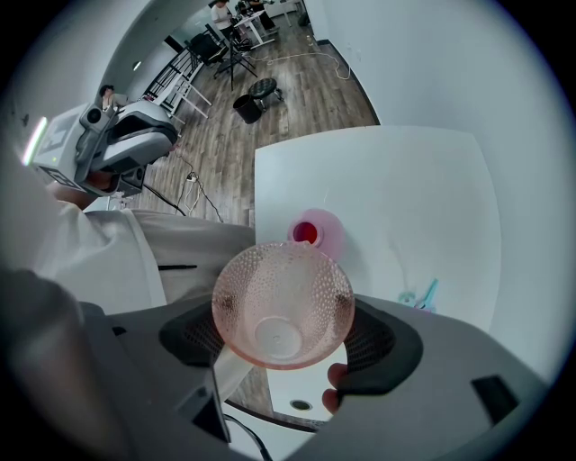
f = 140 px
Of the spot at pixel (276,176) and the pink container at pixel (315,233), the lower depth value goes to the pink container at pixel (315,233).
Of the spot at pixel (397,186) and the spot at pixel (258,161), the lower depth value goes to the spot at pixel (397,186).
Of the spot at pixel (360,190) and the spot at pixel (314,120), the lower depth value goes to the spot at pixel (360,190).
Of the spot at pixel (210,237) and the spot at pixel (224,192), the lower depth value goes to the spot at pixel (210,237).
